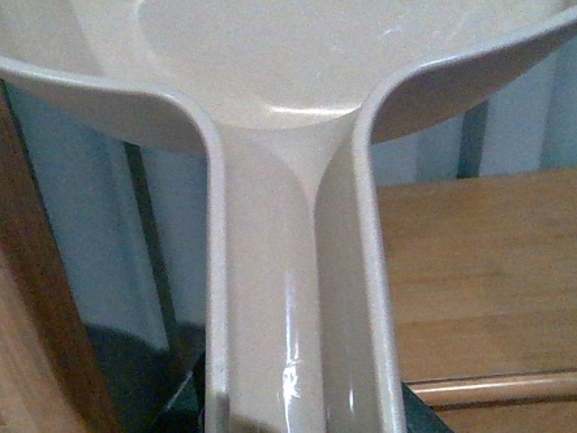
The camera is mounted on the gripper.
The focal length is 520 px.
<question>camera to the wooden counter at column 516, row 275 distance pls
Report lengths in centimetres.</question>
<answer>approx. 57.2 cm</answer>
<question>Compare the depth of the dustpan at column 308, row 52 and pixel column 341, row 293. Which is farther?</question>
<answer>the dustpan at column 308, row 52</answer>
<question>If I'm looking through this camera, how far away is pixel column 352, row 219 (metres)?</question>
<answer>approx. 0.086 m</answer>
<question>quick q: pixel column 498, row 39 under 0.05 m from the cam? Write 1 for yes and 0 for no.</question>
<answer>0</answer>
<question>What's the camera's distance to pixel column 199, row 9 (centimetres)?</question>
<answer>approx. 18.1 cm</answer>
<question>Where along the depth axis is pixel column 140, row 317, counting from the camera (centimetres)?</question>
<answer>approx. 88.2 cm</answer>
